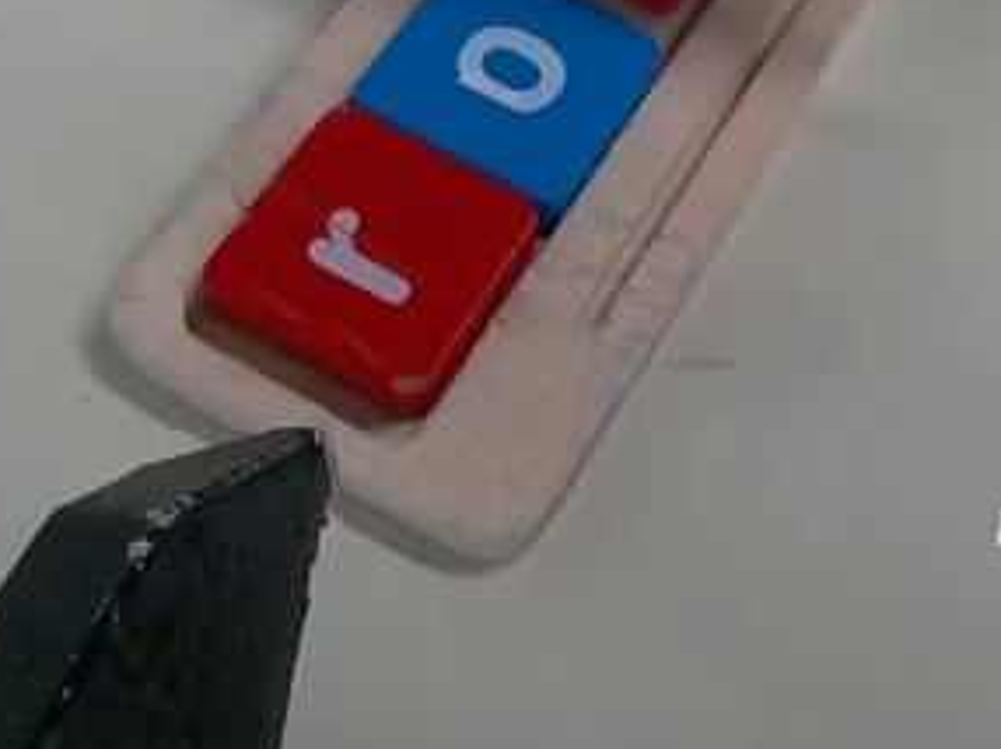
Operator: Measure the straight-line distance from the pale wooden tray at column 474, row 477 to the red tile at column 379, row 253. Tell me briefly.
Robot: Straight line: 3.0 centimetres.
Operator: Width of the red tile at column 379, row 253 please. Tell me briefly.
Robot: roughly 3.2 centimetres
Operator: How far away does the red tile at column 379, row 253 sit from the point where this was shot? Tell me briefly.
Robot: Roughly 17.0 centimetres.
